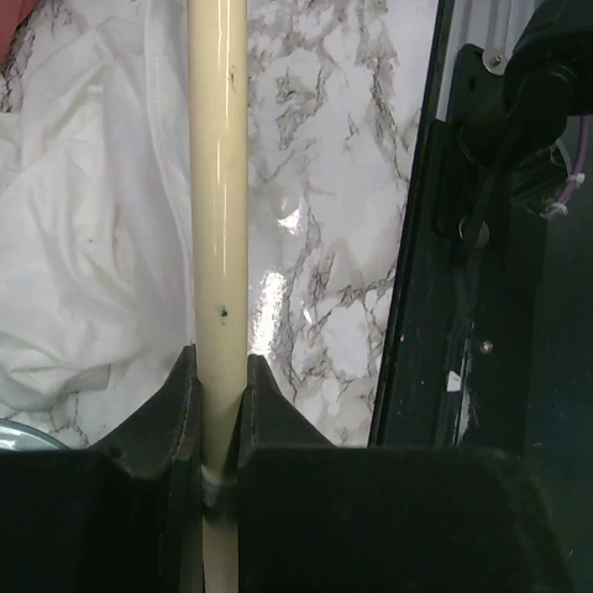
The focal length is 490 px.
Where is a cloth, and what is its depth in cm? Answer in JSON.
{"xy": [72, 287], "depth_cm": 29.2}
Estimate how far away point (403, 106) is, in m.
0.424
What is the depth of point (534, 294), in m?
0.419
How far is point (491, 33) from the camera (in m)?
0.472
